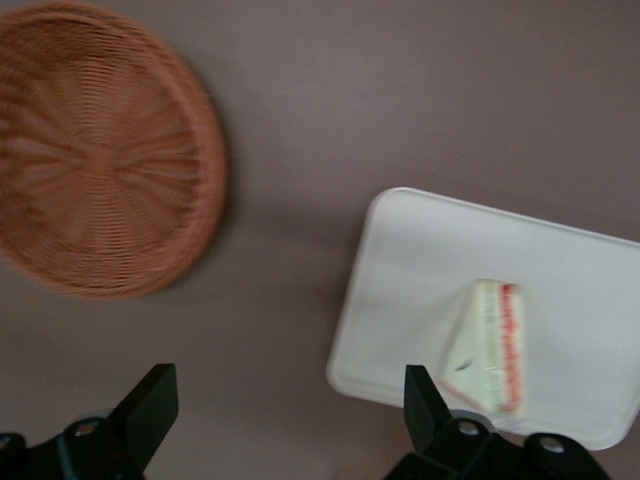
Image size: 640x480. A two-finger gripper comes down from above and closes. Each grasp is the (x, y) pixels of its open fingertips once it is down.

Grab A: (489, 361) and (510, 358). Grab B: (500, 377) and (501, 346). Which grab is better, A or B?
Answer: A

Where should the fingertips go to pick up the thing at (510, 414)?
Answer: [[490, 369], [531, 365]]

